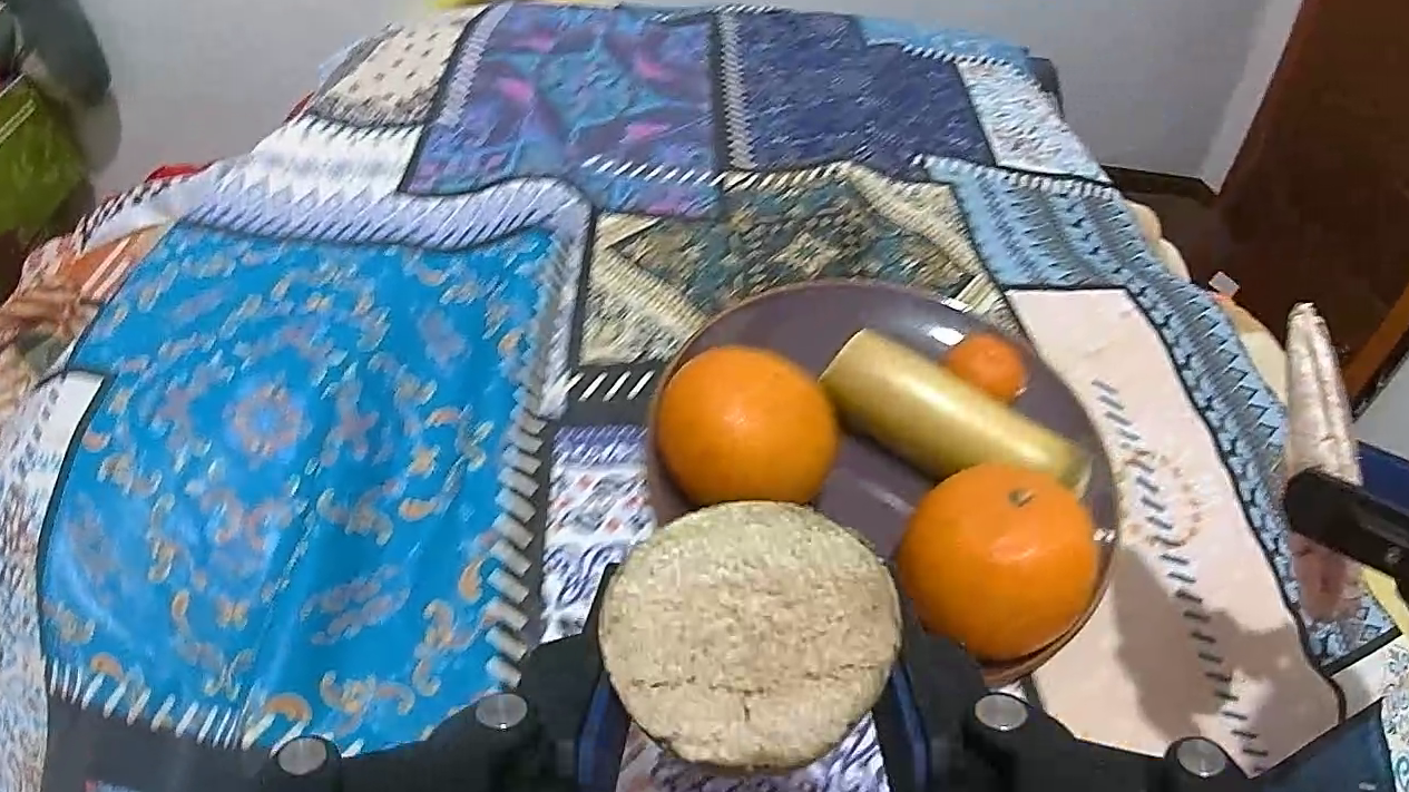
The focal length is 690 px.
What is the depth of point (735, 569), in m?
0.100
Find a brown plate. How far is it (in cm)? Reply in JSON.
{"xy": [873, 490], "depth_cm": 26.6}
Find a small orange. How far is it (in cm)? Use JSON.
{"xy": [743, 426], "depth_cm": 22.1}
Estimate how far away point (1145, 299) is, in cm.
38.8
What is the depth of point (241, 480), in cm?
20.5
